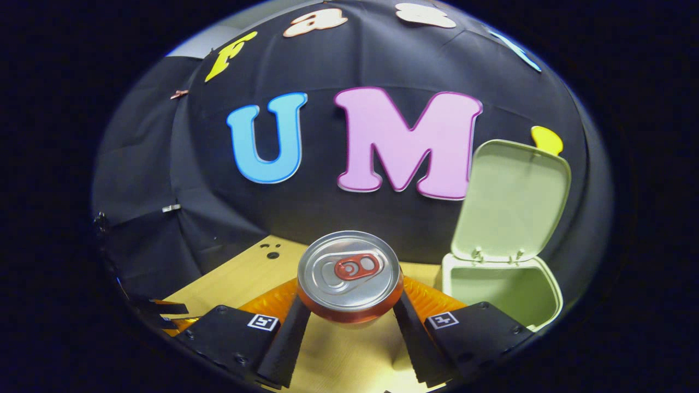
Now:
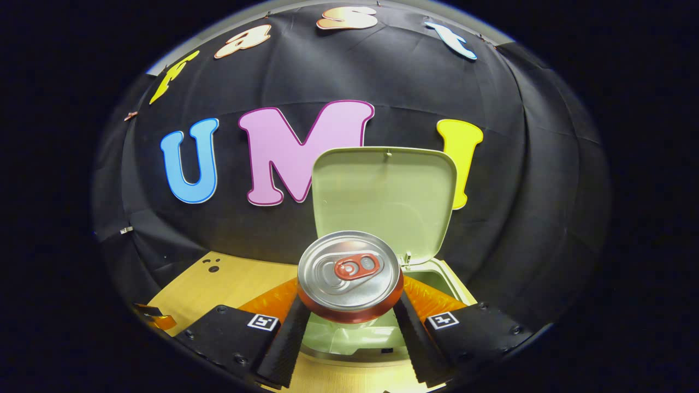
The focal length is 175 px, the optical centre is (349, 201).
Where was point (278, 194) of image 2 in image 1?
[376, 180]
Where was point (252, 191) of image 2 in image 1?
[344, 174]
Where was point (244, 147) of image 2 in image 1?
[340, 126]
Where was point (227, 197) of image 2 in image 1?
[309, 179]
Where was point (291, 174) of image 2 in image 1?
[395, 160]
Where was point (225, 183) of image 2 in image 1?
[309, 164]
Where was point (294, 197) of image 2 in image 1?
[393, 185]
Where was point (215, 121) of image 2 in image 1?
[302, 96]
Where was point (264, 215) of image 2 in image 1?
[351, 202]
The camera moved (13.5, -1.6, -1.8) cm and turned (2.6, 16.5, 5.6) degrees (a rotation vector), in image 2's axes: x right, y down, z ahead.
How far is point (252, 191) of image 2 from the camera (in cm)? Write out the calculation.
In image 1: (344, 174)
Lens distortion: too large to triangulate
Depth by eye ≈ 44.6 cm
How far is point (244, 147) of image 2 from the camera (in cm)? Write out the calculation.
In image 1: (340, 126)
Lens distortion: too large to triangulate
Depth by eye ≈ 39.0 cm
